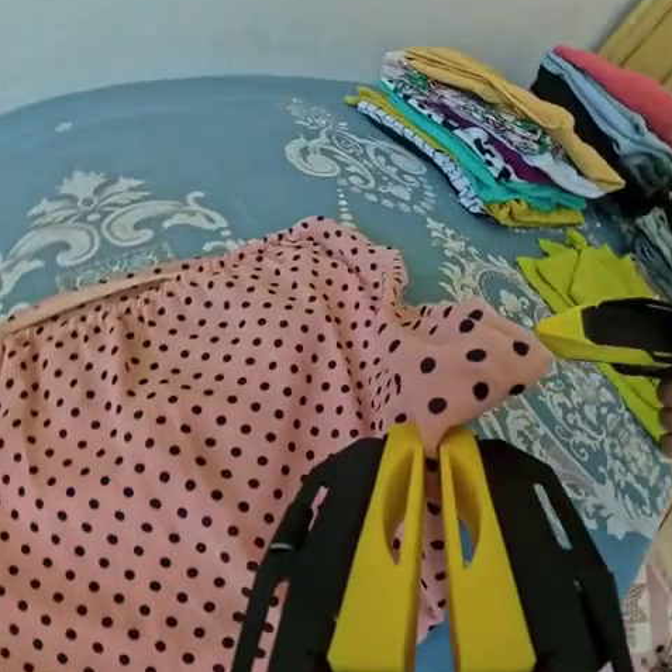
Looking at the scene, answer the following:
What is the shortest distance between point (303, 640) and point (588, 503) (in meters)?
0.335

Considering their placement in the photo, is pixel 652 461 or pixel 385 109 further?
pixel 385 109

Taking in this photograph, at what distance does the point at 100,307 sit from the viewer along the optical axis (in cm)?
30.2

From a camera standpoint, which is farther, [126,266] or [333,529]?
[126,266]

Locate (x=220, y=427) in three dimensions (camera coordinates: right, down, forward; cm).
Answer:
(-7.7, 5.6, 25.3)

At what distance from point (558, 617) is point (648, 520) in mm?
383

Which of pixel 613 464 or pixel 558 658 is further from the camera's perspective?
pixel 613 464

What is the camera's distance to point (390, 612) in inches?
2.34

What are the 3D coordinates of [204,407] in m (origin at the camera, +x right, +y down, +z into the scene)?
(-0.089, 0.044, 0.261)

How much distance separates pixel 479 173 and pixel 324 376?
401 millimetres

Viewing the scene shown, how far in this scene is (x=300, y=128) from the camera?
1.895 feet

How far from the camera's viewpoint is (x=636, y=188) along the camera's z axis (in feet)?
2.145

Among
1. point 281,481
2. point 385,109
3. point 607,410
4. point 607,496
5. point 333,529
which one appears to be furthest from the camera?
point 385,109

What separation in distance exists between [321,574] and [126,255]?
13.93 inches

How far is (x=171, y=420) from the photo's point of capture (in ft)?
0.820

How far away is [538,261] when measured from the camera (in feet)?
1.642

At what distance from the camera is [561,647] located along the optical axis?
1.74 inches

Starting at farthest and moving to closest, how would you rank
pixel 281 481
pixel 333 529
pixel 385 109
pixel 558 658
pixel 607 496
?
1. pixel 385 109
2. pixel 607 496
3. pixel 281 481
4. pixel 333 529
5. pixel 558 658

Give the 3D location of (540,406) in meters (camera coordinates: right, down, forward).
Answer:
(0.194, 0.062, 0.340)

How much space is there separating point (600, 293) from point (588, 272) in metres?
0.038

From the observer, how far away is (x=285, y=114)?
1.959ft

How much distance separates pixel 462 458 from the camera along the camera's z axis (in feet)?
0.324

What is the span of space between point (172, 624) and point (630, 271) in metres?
0.766
